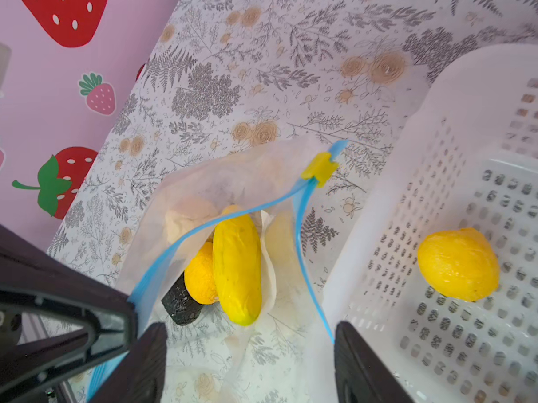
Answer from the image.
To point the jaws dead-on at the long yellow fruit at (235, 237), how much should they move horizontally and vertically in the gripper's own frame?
Left: 0.5 in and down: 4.0 in
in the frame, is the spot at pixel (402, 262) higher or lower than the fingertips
Higher
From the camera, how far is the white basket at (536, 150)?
Around 9.5 in
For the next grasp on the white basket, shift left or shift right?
Right
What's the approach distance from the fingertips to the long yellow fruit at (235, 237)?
Around 6.9 in
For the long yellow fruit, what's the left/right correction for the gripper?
Left: 0.5 in
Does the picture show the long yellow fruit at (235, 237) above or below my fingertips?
Above
